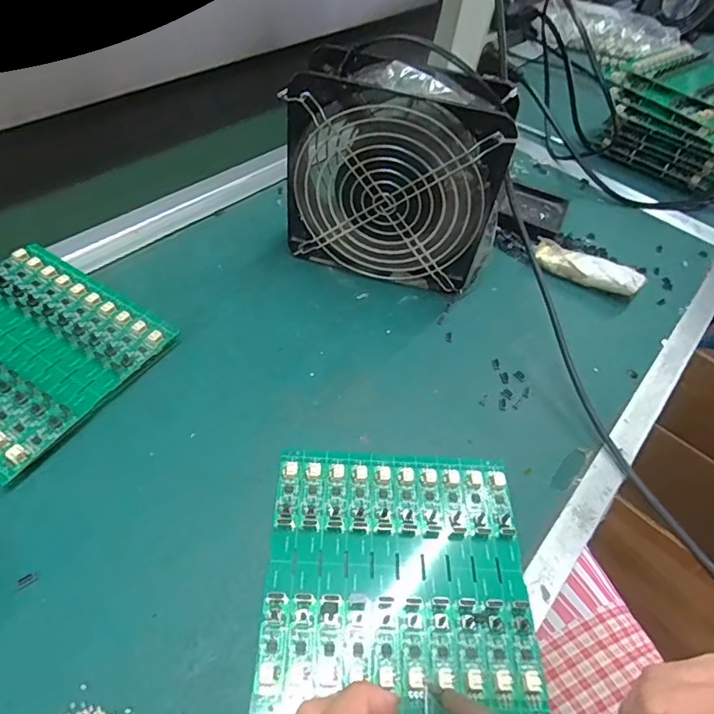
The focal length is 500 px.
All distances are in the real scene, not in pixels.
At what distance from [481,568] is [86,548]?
0.704ft

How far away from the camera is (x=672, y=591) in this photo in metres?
0.639

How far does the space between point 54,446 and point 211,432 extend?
0.291 ft

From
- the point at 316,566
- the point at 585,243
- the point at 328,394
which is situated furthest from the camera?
the point at 585,243

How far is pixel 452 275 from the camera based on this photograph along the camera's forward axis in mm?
404

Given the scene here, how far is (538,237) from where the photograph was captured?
0.460m

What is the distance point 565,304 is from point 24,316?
1.335 ft

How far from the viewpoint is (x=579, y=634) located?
0.429m

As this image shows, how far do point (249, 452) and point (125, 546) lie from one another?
0.273 ft

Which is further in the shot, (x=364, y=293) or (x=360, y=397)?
(x=364, y=293)

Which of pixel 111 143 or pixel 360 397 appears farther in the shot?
pixel 111 143

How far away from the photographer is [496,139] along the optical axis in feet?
1.039

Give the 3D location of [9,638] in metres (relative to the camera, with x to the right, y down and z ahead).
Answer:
(-0.165, 0.133, 0.238)

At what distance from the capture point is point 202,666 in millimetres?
240

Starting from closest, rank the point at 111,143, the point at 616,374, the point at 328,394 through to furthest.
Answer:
the point at 328,394 → the point at 616,374 → the point at 111,143

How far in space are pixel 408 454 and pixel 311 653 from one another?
12.5 cm

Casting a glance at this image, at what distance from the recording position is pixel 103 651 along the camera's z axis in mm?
239

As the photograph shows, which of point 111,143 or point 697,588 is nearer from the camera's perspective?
point 697,588

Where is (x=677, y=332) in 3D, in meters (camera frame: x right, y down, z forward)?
(0.267, -0.020, 0.418)

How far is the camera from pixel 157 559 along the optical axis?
269 millimetres

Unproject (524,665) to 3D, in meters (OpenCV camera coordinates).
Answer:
(0.083, 0.153, 0.249)

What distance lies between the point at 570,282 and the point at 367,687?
357 millimetres

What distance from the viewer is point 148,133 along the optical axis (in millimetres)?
727
